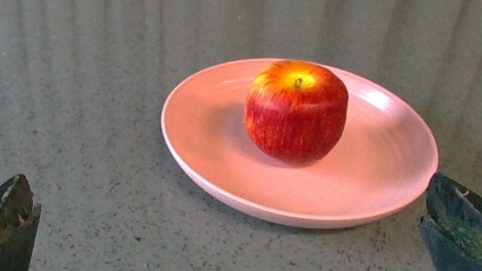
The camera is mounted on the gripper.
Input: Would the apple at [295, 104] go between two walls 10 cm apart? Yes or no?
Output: yes
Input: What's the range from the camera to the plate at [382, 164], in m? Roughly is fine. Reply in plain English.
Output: The estimated depth of the plate at [382, 164] from the camera is 0.33 m.
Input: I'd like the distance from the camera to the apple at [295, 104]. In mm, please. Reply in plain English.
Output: Seen from the camera, the apple at [295, 104] lies at a depth of 302 mm.
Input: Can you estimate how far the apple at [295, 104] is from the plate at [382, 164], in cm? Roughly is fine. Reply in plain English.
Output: The vector from the plate at [382, 164] to the apple at [295, 104] has a length of 9 cm.
